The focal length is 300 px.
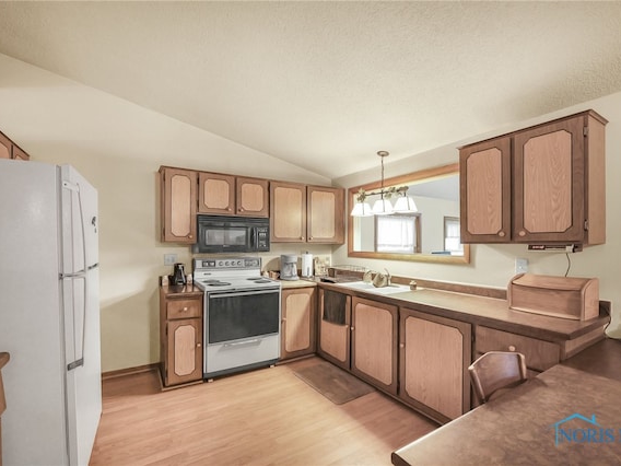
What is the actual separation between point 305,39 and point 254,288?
7.05 ft

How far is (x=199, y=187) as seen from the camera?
10.2ft

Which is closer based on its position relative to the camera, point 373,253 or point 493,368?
point 493,368

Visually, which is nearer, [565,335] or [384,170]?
[565,335]

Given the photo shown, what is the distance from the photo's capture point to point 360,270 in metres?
3.66

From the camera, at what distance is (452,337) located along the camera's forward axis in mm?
1991

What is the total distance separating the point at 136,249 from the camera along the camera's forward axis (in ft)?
10.3

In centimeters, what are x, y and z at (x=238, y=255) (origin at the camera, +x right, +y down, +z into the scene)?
(-84, 26, 361)

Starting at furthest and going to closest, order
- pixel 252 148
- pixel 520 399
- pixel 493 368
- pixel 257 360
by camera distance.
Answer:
pixel 252 148 > pixel 257 360 > pixel 493 368 > pixel 520 399

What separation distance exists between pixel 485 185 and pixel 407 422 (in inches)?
70.0

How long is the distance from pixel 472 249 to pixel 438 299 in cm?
54

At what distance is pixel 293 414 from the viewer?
2.32m

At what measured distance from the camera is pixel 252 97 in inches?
99.9

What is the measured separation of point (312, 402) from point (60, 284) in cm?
193

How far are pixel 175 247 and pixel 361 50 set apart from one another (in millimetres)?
2631

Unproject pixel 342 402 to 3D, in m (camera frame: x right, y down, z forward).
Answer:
(0.27, 1.37, 2.46)

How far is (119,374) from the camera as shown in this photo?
3.06 metres

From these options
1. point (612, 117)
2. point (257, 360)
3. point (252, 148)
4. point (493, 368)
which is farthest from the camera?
point (252, 148)

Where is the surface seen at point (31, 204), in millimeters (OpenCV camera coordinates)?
(-1220, -127, 1378)

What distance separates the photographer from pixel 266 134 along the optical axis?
3.20 metres

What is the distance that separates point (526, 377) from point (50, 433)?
213cm

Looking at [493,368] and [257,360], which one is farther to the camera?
[257,360]

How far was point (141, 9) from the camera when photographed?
181 centimetres
